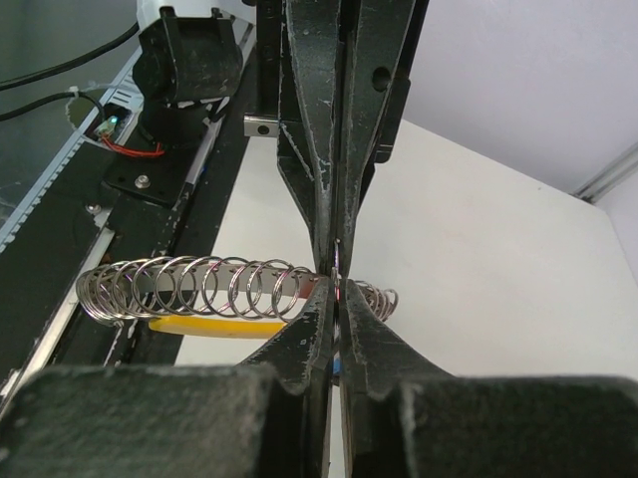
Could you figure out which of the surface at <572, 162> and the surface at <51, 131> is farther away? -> The surface at <572, 162>
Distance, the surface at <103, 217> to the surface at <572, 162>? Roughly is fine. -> About 84 cm
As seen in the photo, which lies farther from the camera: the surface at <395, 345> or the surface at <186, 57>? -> The surface at <186, 57>
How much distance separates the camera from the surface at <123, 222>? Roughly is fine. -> About 42 cm
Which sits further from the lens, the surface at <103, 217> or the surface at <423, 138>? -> The surface at <423, 138>
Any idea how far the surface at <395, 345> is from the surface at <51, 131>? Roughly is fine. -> About 47 cm
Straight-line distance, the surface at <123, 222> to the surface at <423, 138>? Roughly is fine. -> About 49 cm
